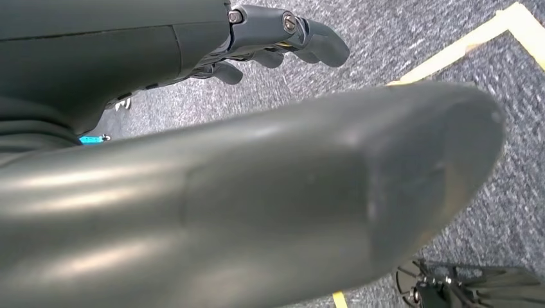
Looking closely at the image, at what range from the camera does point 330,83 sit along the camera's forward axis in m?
0.76

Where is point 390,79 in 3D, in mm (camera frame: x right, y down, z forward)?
(272, -177, 639)

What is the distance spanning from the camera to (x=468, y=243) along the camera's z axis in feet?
1.69

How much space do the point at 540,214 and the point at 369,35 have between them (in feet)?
1.63

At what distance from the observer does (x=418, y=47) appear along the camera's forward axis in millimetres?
596

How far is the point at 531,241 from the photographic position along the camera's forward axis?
45.3cm

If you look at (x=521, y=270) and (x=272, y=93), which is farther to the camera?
(x=272, y=93)

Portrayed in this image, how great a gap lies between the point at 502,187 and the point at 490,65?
22.1 centimetres

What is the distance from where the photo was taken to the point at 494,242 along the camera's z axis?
48.6 centimetres

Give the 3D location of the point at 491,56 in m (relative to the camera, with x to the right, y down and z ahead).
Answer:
(0.400, -0.182, 0.503)

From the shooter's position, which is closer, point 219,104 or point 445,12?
point 445,12

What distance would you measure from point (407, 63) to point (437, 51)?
6.1 centimetres

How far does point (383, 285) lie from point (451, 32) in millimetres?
557

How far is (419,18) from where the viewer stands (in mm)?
597

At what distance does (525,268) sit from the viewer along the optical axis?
45.4cm

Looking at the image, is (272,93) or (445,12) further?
(272,93)

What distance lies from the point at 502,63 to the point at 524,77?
44mm

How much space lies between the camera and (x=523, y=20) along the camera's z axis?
1.549 ft

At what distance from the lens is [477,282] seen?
48.4 centimetres

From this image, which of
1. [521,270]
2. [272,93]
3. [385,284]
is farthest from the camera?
[272,93]

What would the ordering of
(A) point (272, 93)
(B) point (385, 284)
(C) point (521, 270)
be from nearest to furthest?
(C) point (521, 270) < (B) point (385, 284) < (A) point (272, 93)

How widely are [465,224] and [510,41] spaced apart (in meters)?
0.34

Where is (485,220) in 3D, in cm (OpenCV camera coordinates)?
(38.5, 11.6, 49.8)
